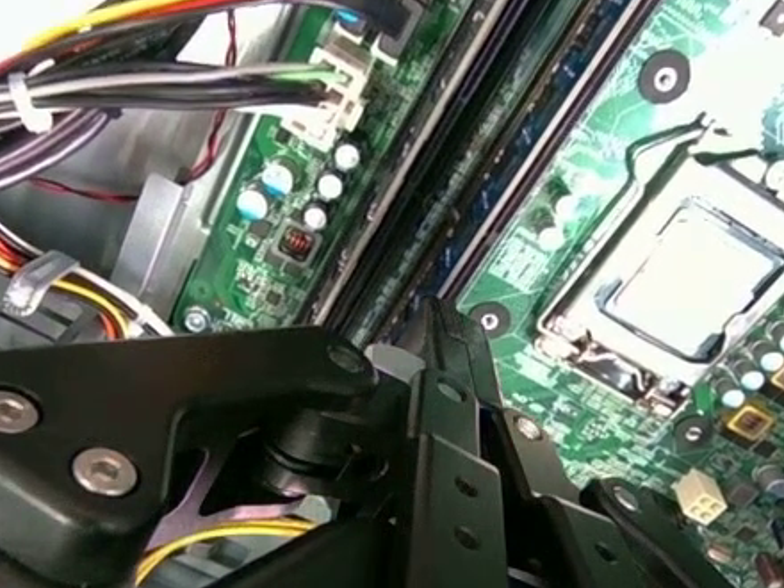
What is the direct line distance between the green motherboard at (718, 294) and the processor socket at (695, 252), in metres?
0.015 m

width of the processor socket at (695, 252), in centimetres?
7.1 cm

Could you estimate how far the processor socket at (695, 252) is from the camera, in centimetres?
18.2 cm

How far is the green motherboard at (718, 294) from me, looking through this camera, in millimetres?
188 mm

